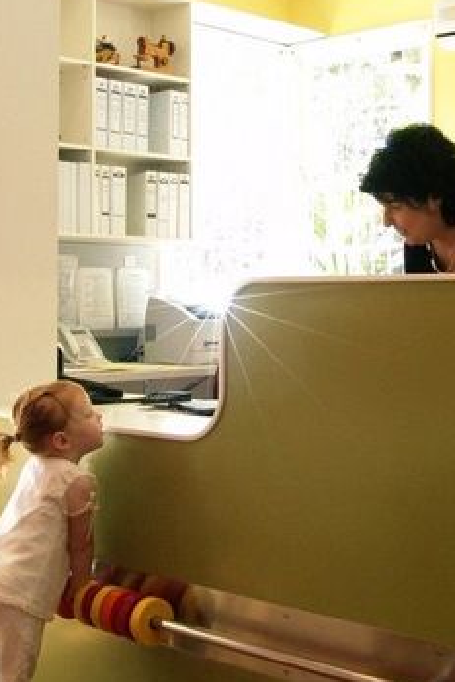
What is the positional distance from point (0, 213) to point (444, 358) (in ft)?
4.84

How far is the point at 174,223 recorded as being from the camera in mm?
5243

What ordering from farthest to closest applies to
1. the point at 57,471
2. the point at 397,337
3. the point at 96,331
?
the point at 96,331 → the point at 57,471 → the point at 397,337

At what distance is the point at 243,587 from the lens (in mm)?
2438

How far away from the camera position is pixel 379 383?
7.18ft

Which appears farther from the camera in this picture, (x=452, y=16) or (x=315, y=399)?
(x=452, y=16)

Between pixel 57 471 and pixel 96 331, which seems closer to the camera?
pixel 57 471

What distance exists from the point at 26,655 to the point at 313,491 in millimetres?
739

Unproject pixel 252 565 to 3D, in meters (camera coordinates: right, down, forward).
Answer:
(0.05, 0.45, 2.42)

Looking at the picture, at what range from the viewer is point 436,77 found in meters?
5.61

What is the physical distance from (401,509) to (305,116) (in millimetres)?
4410

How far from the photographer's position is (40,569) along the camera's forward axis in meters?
2.54

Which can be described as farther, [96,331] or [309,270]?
[309,270]

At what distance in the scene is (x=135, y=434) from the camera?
2.64m

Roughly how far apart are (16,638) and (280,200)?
409 cm

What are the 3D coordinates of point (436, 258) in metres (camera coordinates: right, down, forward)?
(0.47, -0.18, 2.62)

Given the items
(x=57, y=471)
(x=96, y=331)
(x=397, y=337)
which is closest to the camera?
(x=397, y=337)

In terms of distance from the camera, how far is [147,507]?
2.63 meters

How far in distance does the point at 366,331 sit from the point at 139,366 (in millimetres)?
2362

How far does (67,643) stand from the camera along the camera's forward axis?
2.84 m

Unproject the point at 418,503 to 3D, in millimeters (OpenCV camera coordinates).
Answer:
(342, 289, 2131)

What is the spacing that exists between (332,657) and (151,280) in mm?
3302

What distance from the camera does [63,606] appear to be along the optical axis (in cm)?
265
